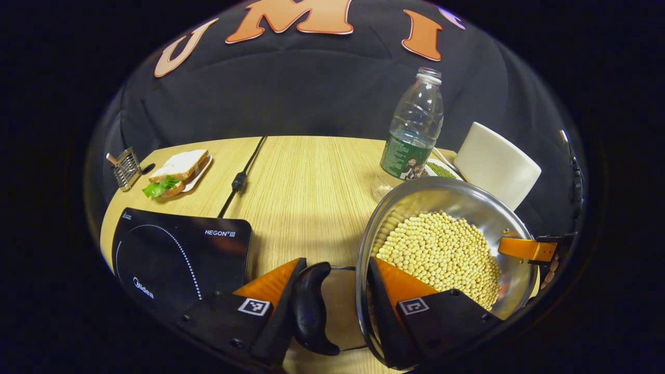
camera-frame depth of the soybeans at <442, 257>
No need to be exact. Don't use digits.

Fifteen centimetres.

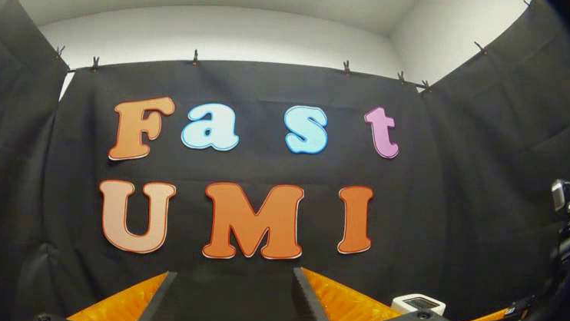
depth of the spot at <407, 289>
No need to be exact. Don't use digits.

Eighty-two centimetres.

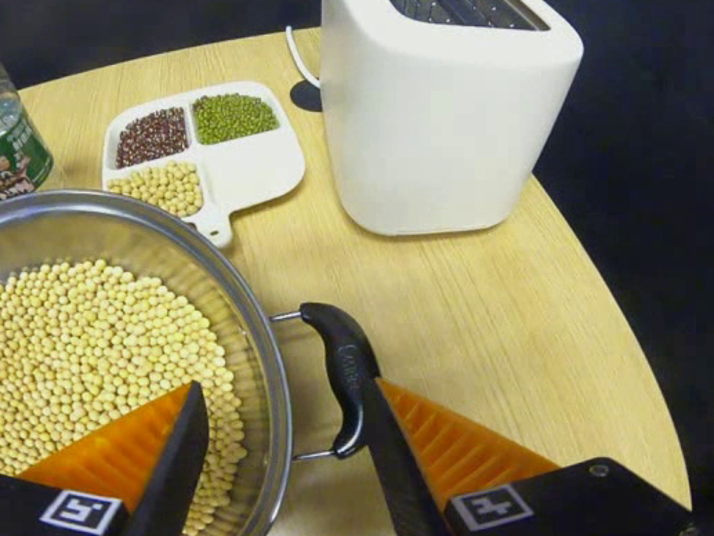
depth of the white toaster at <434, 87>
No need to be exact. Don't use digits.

Nineteen centimetres.

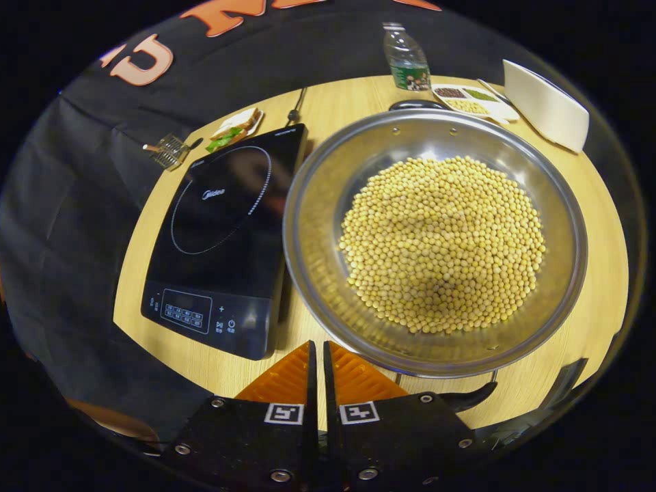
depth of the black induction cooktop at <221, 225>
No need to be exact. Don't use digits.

Twenty-five centimetres.

